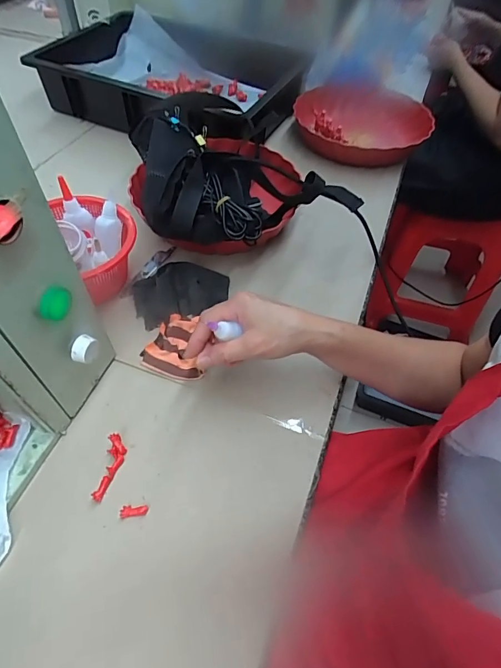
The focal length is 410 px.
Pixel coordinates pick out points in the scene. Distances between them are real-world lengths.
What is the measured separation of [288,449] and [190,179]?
12.37 inches

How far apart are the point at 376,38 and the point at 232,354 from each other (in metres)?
0.885

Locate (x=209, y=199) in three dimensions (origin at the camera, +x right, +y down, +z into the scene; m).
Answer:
(-0.047, -0.153, 0.463)

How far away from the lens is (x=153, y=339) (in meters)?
0.479

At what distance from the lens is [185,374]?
1.469ft

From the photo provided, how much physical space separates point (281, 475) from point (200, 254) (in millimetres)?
305

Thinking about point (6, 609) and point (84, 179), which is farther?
point (84, 179)

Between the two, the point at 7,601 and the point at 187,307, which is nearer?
the point at 7,601

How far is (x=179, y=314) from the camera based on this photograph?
1.604 feet

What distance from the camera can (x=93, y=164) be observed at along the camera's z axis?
709 mm

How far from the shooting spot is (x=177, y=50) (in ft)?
2.973

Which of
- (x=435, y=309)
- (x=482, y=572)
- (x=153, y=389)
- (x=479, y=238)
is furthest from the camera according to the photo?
(x=435, y=309)

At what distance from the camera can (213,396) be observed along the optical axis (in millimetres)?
440

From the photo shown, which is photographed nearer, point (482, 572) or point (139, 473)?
point (482, 572)

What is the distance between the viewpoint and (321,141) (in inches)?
26.47

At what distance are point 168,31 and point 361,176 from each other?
0.538 meters

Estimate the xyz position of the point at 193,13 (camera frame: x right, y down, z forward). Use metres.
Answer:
(-0.118, -0.658, 0.834)

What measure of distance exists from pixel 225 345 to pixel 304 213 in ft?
1.016

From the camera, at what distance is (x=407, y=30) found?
3.078 feet

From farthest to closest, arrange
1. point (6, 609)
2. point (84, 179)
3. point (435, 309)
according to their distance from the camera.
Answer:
point (435, 309)
point (84, 179)
point (6, 609)

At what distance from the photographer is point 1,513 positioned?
349 mm

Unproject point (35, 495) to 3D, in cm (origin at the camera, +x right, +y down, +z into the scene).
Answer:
(-19.2, 14.5, 36.4)

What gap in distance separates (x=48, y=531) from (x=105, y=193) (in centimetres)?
56.5
